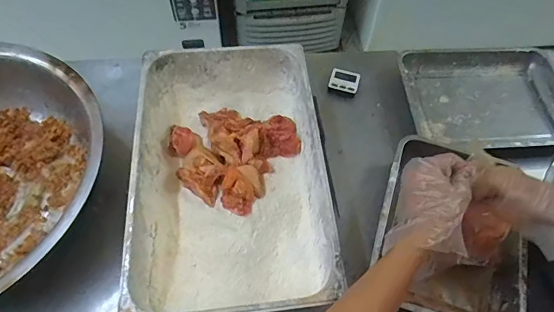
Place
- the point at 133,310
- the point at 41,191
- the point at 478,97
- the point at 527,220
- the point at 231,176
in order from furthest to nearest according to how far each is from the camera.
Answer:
the point at 478,97, the point at 41,191, the point at 231,176, the point at 133,310, the point at 527,220

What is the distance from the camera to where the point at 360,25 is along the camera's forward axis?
2511mm

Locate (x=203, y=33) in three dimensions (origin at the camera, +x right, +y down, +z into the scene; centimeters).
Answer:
(-36.5, -61.9, 208.6)

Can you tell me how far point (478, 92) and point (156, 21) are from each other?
1535 millimetres

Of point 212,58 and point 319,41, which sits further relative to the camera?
point 319,41

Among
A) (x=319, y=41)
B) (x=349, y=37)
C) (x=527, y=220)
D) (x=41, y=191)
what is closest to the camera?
(x=527, y=220)

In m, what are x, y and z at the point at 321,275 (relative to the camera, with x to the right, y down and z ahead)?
(0.077, 0.205, 0.713)

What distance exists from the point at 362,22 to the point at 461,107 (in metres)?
1.684

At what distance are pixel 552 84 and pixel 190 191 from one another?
906 mm

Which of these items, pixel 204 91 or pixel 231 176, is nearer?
pixel 231 176

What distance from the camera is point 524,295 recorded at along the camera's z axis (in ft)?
2.247

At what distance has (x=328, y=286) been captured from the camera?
1.996 feet

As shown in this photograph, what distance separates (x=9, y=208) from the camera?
837mm

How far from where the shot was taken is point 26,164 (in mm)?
879

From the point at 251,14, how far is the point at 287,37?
0.241 metres

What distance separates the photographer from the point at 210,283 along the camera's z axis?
2.479 ft

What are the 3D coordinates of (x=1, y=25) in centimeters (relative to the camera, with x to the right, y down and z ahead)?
(-124.1, -59.2, 192.3)

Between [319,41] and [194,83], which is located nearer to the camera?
[194,83]

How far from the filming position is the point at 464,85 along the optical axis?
99.7 centimetres

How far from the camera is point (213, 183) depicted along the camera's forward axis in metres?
0.809

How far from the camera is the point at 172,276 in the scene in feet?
2.417

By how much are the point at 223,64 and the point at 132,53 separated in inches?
54.88

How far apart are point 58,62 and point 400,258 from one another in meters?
0.741
